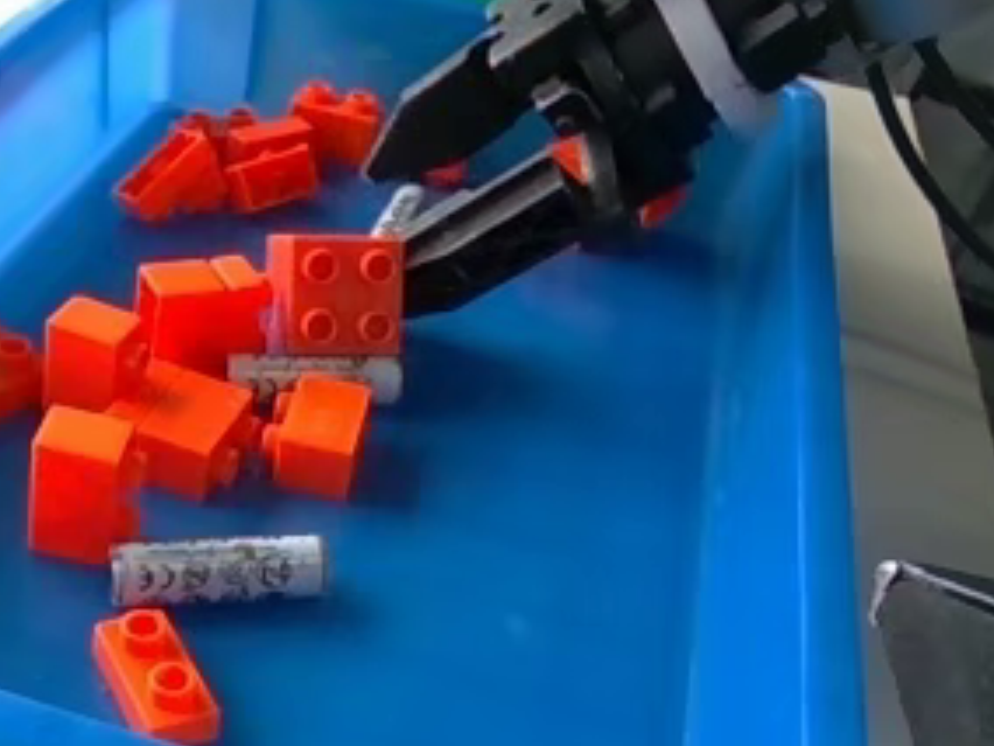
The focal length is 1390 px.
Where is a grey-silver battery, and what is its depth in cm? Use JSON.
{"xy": [232, 569], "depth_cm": 28.7}
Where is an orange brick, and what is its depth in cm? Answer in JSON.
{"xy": [334, 281], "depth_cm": 34.8}
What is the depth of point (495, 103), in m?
0.385
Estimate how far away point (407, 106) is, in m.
0.396
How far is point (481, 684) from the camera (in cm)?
28.7
